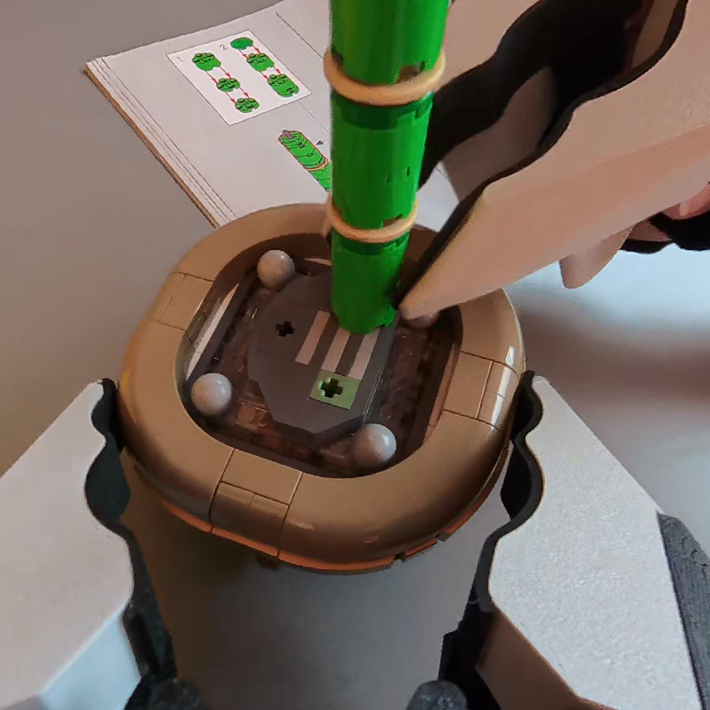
Operator: Could you tell me how far apart the tall green stalk at pixel (383, 5) and the spot at pixel (189, 126) really are in cm?
Robot: 19.5 centimeters.
Operator: Distance of the spot at pixel (189, 126) from the lens in cm?
Robot: 23.8 centimeters.
Operator: What is the true 3D distance from the tan round lego pot at pixel (304, 506) to the open instruction booklet at pixel (212, 104) in cm?
Robot: 21.2 centimeters.
